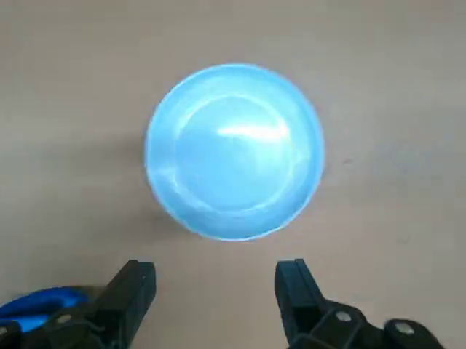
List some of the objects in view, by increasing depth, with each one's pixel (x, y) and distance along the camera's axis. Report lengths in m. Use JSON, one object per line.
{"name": "blue plastic object", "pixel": [32, 310], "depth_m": 0.318}
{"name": "blue plastic object", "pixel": [235, 152], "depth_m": 0.332}

